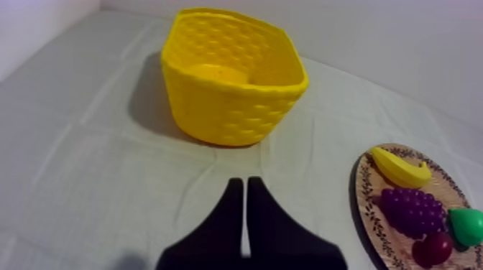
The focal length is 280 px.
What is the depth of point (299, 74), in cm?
36.9
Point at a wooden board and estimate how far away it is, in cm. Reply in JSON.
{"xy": [391, 243], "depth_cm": 32.3}
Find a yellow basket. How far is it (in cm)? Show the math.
Pixel: (252, 100)
Endpoints: (161, 57), (294, 101)
Size in the image = sqrt((294 - 161)^2 + (101 - 57)^2) = 140 px
Physical size: about 17.1 cm
Depth = focal length * physical size / size in the image = 280 * 17.1 / 140 = 34.2 cm
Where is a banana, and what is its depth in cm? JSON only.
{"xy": [408, 175], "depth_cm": 40.2}
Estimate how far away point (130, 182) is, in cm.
30.7
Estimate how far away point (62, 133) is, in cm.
32.9
